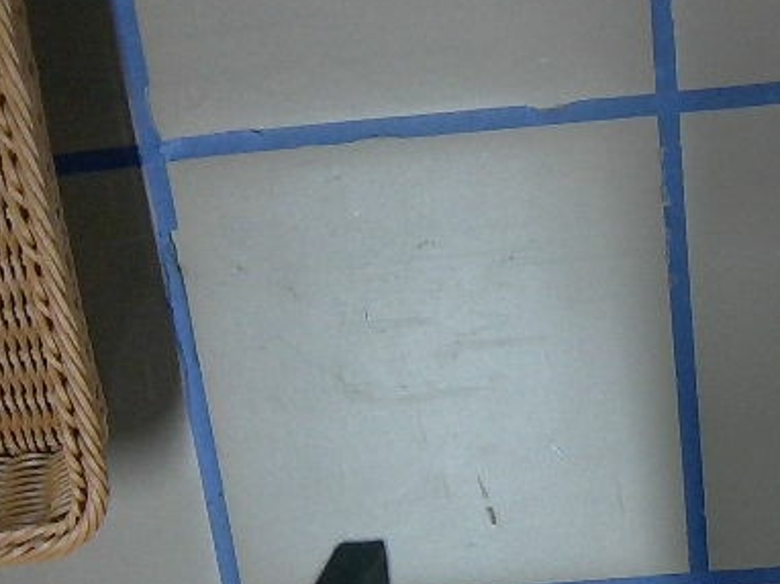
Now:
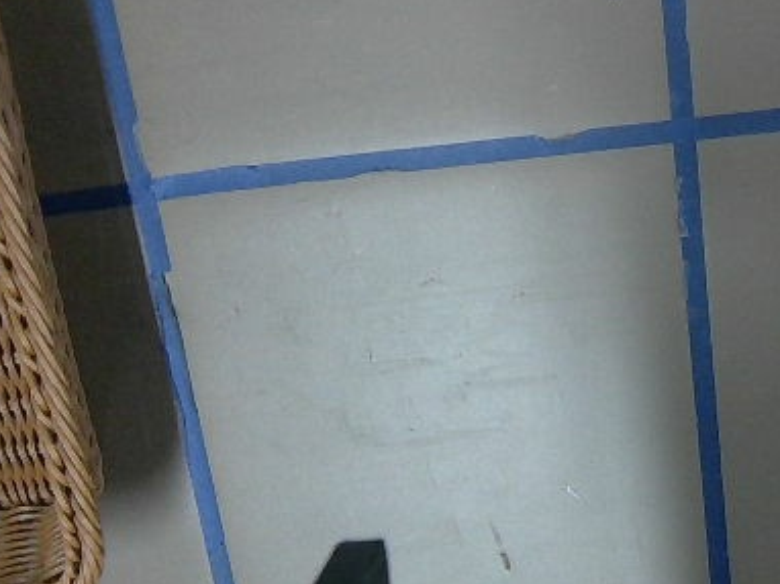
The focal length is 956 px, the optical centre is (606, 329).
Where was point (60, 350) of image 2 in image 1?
[71, 299]
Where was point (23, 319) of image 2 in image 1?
[37, 266]
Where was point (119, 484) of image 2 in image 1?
[123, 434]
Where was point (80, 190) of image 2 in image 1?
[92, 151]
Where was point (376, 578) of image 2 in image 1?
on the gripper
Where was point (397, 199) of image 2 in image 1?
[394, 164]
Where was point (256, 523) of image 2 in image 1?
[253, 475]
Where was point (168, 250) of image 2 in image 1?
[175, 209]
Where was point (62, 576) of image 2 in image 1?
[68, 515]
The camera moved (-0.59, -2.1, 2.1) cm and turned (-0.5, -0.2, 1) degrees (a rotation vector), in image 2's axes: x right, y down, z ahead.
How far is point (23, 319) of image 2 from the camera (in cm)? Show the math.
Match in image 1: (37, 266)
Lens distortion: small
Corrected for the turn = (37, 266) rotated by (0.5, 0.2, -1) degrees = (40, 268)
Disparity in y = 268 - 319 = -51 px
Pixels from centre = 268 - 329 = -61 px
Depth = (focal length · move down - pixels from centre · move ahead) / disparity = (956 · (-2.1) - (-61) · 2.1) / (-51) = (-2007.6 - (-128.1)) / (-51) = -1879.5 / (-51) = 36.9 cm
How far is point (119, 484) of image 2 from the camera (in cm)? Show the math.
Match in image 1: (123, 434)
Lens distortion: small
Corrected for the turn = (123, 434) rotated by (0.5, 0.2, -1) degrees = (129, 434)
Disparity in y = 434 - 484 = -50 px
Pixels from centre = 434 - 329 = 105 px
Depth = (focal length · move down - pixels from centre · move ahead) / disparity = (956 · (-2.1) - 105 · 2.1) / (-50) = (-2007.6 - 220.5) / (-50) = -2228.1 / (-50) = 44.6 cm
